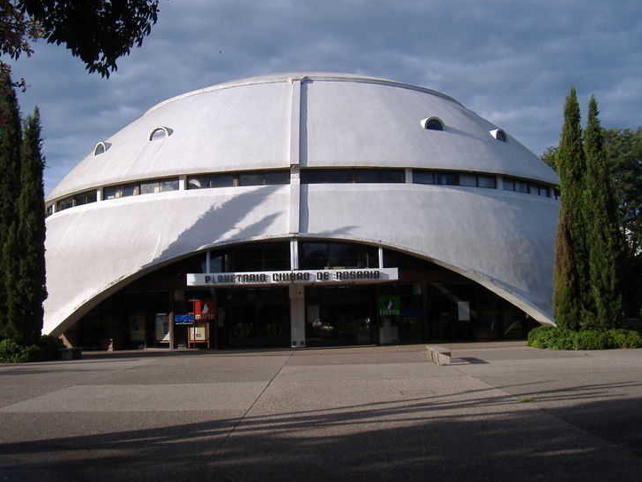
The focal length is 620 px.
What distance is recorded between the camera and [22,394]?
1180 centimetres

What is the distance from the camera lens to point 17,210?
20.1m

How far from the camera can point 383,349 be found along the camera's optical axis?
22052 millimetres

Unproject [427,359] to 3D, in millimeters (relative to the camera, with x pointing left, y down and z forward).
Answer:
(-2993, 3306, 17544)

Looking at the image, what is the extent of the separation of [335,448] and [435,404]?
10.9ft

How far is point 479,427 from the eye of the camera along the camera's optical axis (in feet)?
26.8

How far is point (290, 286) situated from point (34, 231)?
30.4ft

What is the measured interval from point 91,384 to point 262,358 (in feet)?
23.2

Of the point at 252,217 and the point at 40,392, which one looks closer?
the point at 40,392

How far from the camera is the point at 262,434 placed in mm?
7988

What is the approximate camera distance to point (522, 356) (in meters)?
17.7

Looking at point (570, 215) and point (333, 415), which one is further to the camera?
point (570, 215)

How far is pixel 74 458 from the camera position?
689 cm

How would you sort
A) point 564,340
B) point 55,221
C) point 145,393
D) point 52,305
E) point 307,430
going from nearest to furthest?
point 307,430 < point 145,393 < point 564,340 < point 52,305 < point 55,221

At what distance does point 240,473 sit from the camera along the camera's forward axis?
20.4ft

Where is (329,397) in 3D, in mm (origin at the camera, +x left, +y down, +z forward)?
(-146, 2740, 10964)

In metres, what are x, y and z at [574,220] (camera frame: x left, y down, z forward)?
(-8.48, -0.69, 21.00)

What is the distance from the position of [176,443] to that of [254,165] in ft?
58.2

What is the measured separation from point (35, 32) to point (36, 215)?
14.2 m

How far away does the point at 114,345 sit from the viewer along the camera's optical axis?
25.0 meters

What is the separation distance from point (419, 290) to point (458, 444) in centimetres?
1734

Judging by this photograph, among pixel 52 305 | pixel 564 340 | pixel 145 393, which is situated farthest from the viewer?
pixel 52 305

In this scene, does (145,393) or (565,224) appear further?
(565,224)
